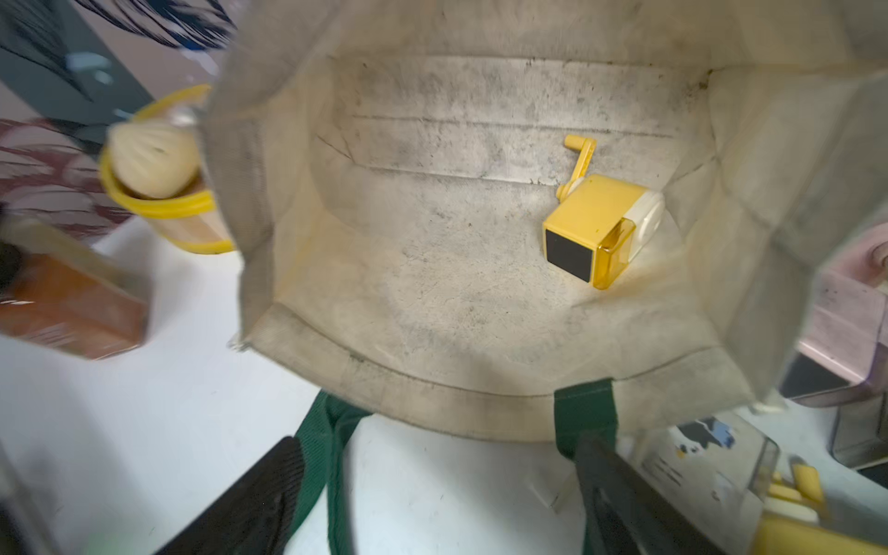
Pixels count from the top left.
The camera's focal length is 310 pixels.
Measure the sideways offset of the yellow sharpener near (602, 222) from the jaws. right by 121 mm
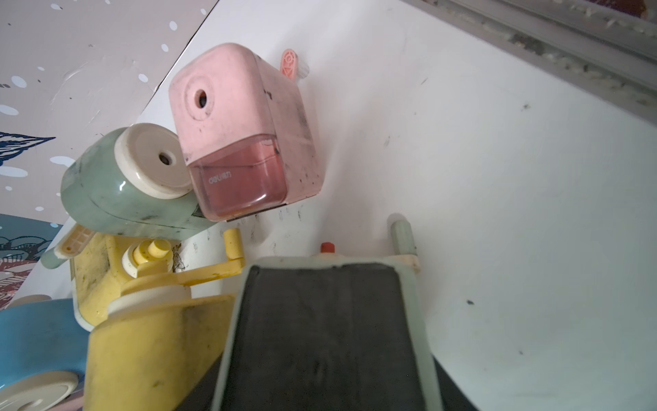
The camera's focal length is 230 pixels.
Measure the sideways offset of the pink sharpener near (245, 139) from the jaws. left by 40 mm
